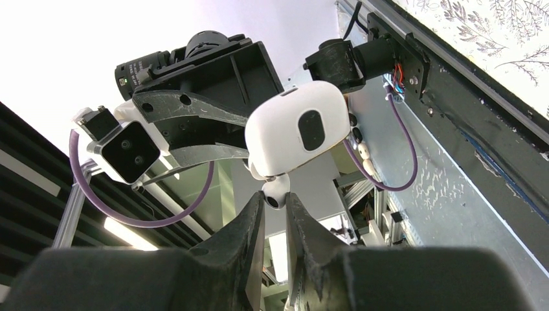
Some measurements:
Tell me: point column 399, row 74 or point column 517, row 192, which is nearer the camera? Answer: Point column 517, row 192.
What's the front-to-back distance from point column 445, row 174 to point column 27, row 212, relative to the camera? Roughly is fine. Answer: 1347 mm.
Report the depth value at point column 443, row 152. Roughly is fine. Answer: 442 mm.
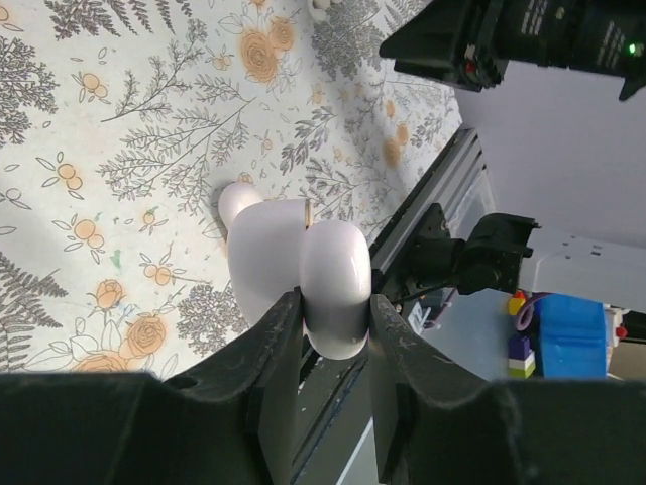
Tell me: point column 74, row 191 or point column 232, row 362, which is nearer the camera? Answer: Point column 232, row 362.
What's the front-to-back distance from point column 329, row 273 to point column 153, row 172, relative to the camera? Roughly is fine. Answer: 183 mm.
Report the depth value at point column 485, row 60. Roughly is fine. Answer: 342 mm.
